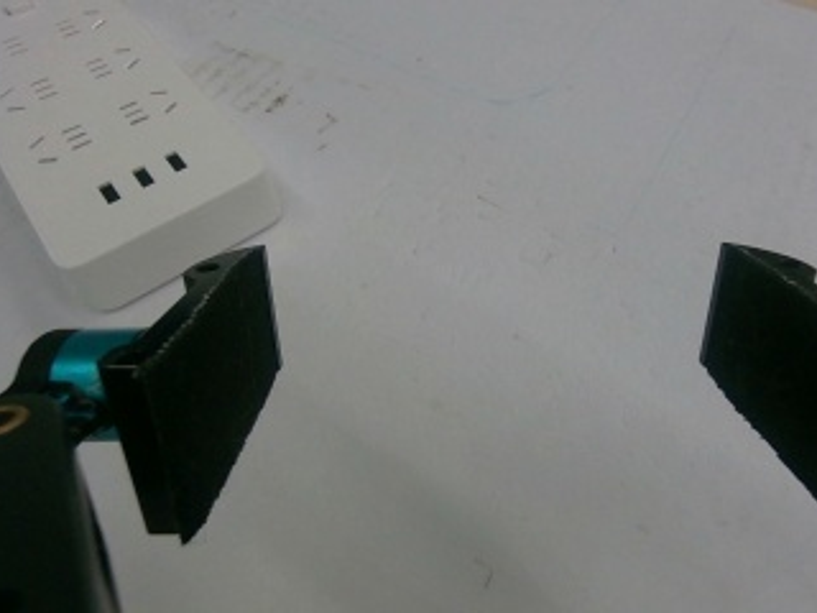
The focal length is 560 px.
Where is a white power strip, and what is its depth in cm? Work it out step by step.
Pixel: (144, 187)
Endpoints: (4, 168), (181, 72)
Size in the image = √((181 - 4)² + (168 - 72)²) = 201 px
Physical size ≈ 8.4 cm
Distance from the camera = focal length · physical size / size in the image = 560 · 8.4 / 201 = 23.4 cm
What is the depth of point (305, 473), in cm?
18.8
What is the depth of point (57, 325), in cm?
21.7
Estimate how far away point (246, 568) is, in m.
0.171
